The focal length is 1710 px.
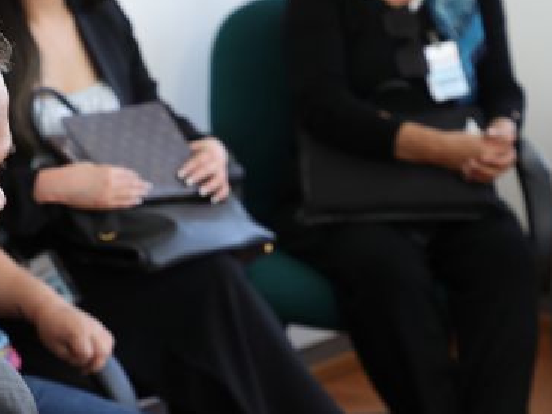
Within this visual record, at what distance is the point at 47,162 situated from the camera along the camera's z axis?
327cm

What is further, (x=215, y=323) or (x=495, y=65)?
(x=495, y=65)

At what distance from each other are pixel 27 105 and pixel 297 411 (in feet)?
2.59

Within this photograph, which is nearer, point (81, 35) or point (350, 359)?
point (81, 35)

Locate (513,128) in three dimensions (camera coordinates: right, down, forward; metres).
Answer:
(0.55, -0.18, 3.93)

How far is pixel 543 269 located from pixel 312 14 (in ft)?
2.61

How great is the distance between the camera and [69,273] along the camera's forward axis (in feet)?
10.7

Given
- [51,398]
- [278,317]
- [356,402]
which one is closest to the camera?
[51,398]

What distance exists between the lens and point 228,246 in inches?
130

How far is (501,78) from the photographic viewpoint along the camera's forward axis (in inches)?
161

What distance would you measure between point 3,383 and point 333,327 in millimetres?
2309

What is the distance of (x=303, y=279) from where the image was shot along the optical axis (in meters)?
3.79

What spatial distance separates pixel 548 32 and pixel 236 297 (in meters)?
2.02

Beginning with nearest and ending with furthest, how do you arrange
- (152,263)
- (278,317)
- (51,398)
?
(51,398)
(152,263)
(278,317)

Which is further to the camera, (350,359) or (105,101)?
(350,359)

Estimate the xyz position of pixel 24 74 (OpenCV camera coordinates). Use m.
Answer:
(-0.49, -0.26, 3.29)

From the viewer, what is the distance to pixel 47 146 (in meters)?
3.30

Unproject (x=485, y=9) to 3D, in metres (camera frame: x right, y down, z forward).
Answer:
(0.50, -0.48, 4.11)

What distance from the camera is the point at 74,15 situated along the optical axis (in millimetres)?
3528

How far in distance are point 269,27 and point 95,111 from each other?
83 cm

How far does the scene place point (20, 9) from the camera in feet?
11.1

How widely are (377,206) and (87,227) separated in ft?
2.85

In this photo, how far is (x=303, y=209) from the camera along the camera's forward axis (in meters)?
3.87
